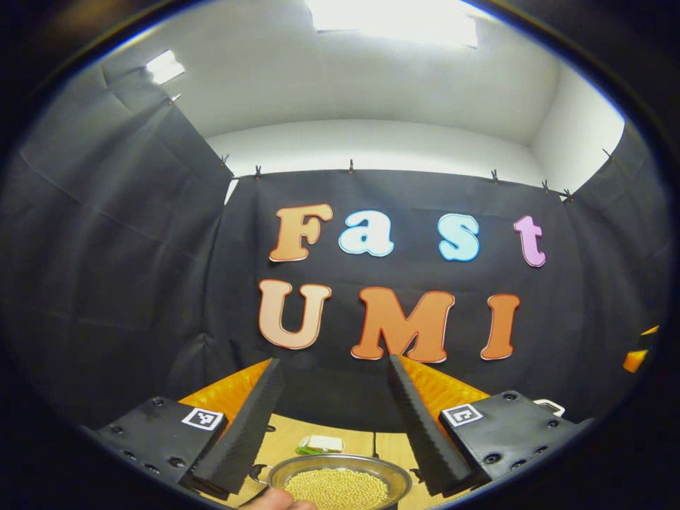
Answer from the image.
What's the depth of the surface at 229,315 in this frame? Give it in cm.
94
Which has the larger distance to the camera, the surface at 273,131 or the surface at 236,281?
surface at 273,131
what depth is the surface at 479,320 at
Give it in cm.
72
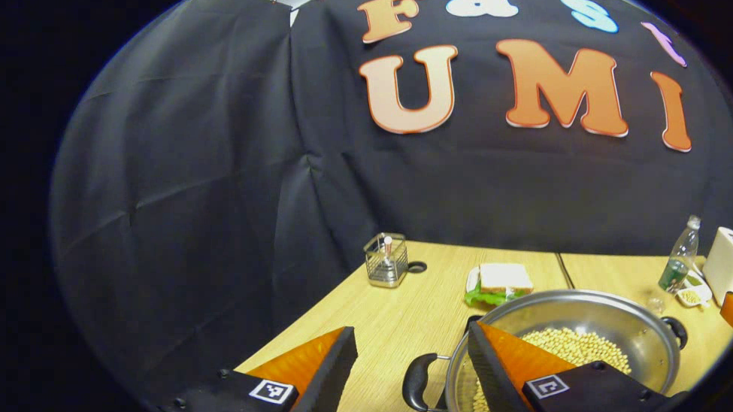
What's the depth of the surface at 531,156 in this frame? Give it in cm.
51
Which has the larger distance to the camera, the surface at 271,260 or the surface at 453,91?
surface at 271,260
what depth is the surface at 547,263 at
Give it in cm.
43
